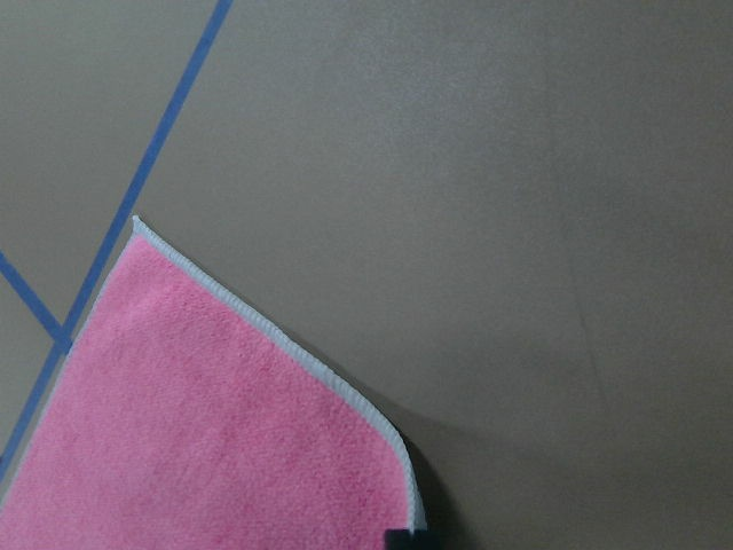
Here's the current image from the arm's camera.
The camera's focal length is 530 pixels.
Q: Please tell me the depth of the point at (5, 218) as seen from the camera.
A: approximately 14.0 inches
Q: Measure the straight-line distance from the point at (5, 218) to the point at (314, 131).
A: approximately 9.9 inches
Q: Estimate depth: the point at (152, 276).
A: approximately 10.7 inches
